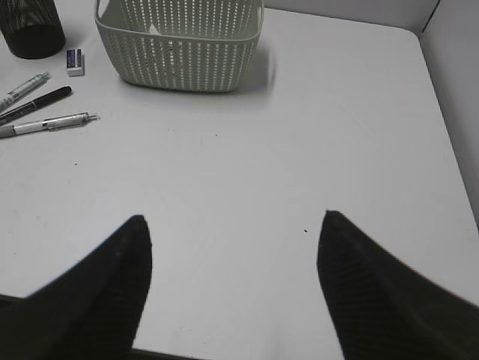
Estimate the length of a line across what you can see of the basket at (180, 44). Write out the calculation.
Actual size ≈ 18.2 cm
Edges: (104, 46), (256, 46)
Size in pixels = 256 - 104 = 152 px
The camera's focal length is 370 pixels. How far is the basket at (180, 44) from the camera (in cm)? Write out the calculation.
Distance = focal length * actual size / size in pixels = 370 * 18.2 / 152 = 44.3 cm
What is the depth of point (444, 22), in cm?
59.6
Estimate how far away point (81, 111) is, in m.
0.463
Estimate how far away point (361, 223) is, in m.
0.396
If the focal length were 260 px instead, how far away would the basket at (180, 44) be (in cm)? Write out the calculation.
Distance = focal length * actual size / size in pixels = 260 * 18.2 / 152 = 31.1 cm
